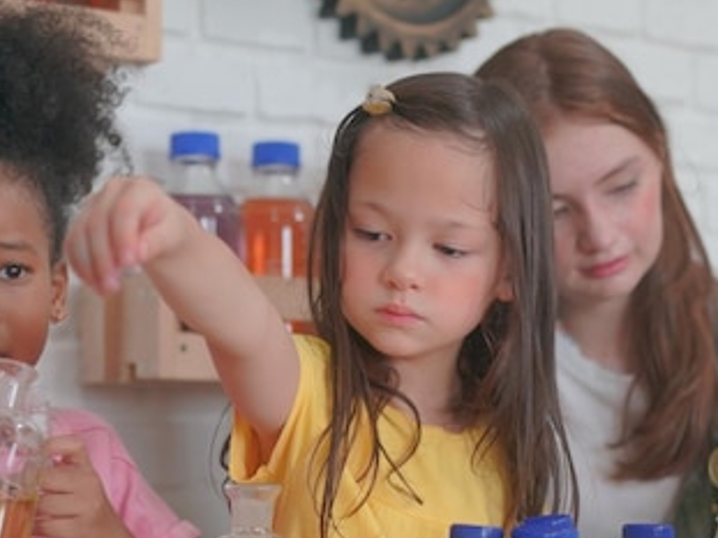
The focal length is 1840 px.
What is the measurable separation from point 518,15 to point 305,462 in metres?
1.17

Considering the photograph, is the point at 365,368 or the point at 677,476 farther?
the point at 677,476

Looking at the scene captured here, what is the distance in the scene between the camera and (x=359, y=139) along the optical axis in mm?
1817

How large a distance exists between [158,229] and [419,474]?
1.95ft

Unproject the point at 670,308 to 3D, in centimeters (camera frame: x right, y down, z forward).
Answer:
(40, 5, 233)

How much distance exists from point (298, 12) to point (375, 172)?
78 centimetres

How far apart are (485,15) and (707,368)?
66 centimetres

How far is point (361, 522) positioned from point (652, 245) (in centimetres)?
66

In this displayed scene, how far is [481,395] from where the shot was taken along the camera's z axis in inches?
74.4

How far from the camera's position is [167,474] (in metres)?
2.35

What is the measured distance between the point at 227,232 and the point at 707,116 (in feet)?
3.36

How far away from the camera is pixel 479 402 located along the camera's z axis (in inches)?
74.5

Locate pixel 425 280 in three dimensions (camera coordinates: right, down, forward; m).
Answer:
(0.06, 0.01, 1.73)

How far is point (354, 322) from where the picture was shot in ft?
5.84

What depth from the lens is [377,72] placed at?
2.58m

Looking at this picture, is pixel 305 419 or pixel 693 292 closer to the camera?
pixel 305 419

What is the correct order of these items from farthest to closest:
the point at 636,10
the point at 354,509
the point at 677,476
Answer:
the point at 636,10 > the point at 677,476 > the point at 354,509

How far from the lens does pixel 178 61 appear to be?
2.39m

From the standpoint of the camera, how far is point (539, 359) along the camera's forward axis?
1.90 m

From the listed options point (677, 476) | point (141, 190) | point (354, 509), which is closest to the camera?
point (141, 190)

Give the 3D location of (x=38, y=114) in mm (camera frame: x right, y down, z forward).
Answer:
(-337, -162, 1937)

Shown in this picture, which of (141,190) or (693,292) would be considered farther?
(693,292)

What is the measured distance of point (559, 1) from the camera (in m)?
2.79
